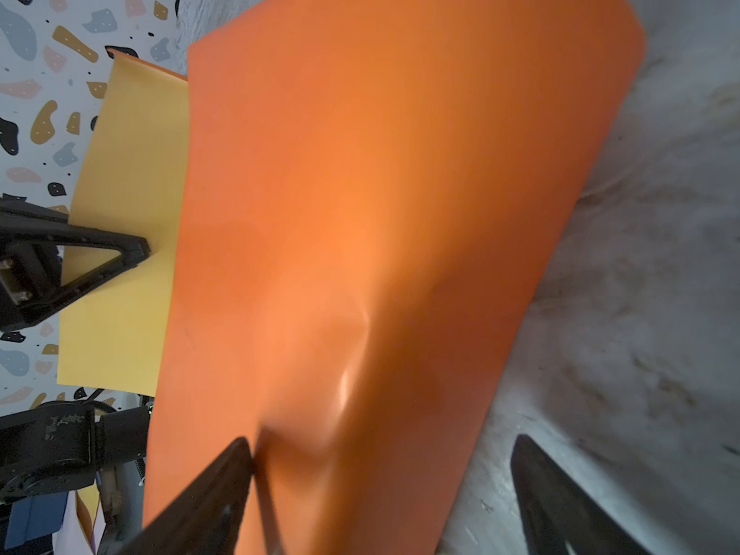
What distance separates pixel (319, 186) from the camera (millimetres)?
74 millimetres.
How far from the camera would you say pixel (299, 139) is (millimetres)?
81 millimetres.
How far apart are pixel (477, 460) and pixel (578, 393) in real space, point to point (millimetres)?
48 millimetres.
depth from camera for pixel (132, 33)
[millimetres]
519 millimetres.
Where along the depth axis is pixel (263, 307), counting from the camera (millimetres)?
94 millimetres.
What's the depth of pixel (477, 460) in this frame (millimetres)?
123 millimetres.
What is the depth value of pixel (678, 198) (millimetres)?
83 millimetres.
